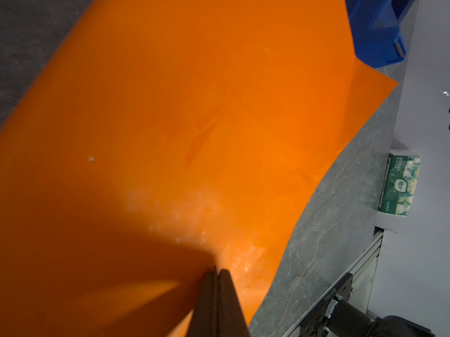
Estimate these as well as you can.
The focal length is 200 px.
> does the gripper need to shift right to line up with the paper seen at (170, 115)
no
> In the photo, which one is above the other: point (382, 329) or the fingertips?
the fingertips
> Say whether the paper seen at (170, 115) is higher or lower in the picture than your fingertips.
higher
